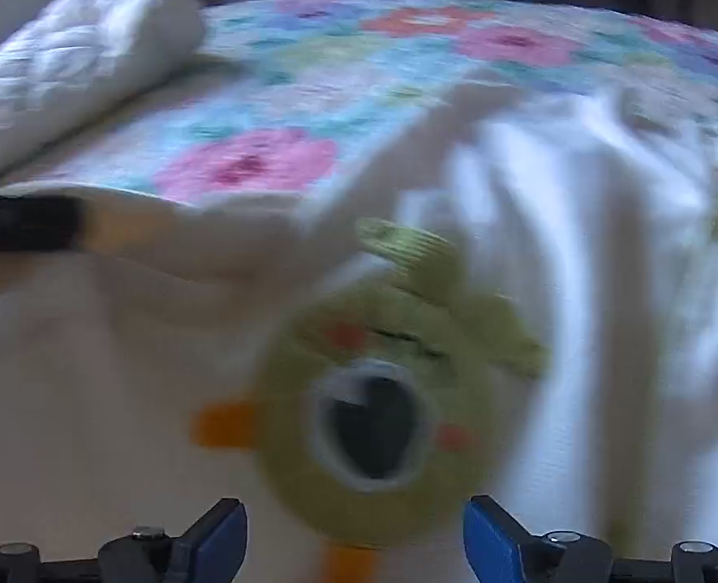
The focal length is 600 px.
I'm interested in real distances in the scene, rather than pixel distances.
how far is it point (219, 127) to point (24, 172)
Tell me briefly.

About 21.4 cm, straight-line.

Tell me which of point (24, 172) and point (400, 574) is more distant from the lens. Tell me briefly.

My answer is point (24, 172).

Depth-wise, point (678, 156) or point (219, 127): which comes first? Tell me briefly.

Point (678, 156) is closest.

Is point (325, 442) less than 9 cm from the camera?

No

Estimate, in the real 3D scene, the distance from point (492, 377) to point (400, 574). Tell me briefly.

I get 8.5 cm.

